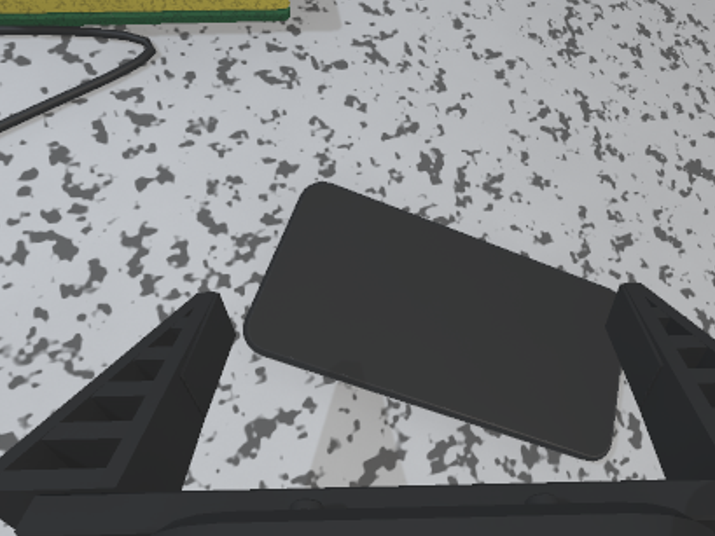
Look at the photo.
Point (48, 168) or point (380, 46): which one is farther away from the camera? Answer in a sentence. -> Looking at point (48, 168) and point (380, 46), the one further back is point (380, 46).
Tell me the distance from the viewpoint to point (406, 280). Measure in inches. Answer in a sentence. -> In camera coordinates, point (406, 280) has a depth of 6.9 in.
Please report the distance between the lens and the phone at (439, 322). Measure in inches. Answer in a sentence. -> The camera depth at the phone at (439, 322) is 6.8 in.
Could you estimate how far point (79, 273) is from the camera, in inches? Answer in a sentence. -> Measured from the camera, point (79, 273) is 6.8 in away.
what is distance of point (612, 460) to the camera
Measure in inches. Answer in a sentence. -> The estimated depth of point (612, 460) from the camera is 6.8 in.
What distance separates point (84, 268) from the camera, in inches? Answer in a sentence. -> Seen from the camera, point (84, 268) lies at a depth of 6.8 in.
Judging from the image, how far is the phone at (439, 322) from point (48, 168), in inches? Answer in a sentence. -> distance from the phone at (439, 322) to point (48, 168) is roughly 5.9 in
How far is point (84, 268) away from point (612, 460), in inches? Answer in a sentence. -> Measured in 3D, the distance from point (84, 268) to point (612, 460) is 8.0 in.
